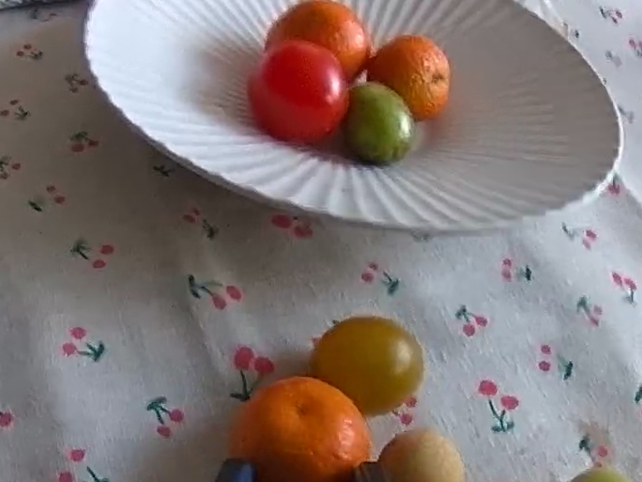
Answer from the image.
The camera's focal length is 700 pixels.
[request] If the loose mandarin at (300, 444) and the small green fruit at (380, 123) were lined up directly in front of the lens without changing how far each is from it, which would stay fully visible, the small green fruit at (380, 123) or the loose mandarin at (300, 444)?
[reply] the loose mandarin
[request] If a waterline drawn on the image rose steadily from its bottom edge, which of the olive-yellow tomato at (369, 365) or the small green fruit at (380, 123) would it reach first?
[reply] the olive-yellow tomato
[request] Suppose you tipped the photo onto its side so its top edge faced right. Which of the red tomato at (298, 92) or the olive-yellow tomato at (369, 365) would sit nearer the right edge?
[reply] the red tomato
